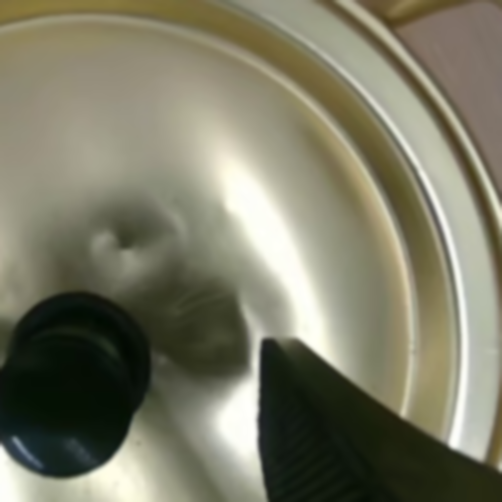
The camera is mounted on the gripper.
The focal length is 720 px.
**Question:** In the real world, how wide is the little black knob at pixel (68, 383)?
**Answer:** Looks like 2.3 centimeters.

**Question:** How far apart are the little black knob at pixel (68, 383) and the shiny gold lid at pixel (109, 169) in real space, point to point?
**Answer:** About 4.6 centimeters.

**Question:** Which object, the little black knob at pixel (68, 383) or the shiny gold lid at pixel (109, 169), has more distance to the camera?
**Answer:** The farther one is the shiny gold lid.

